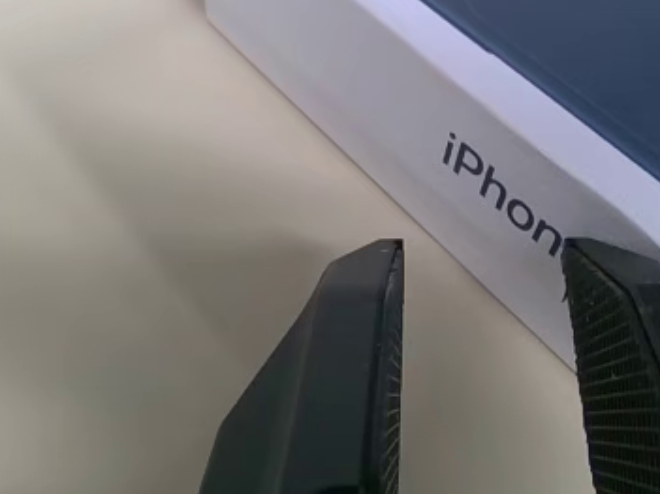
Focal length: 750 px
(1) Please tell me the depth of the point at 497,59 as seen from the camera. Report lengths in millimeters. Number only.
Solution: 105
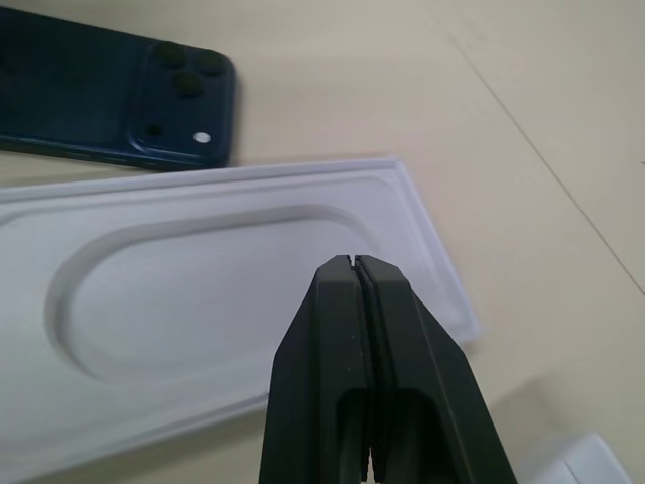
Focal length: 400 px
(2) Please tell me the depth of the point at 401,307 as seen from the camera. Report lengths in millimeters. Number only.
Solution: 70
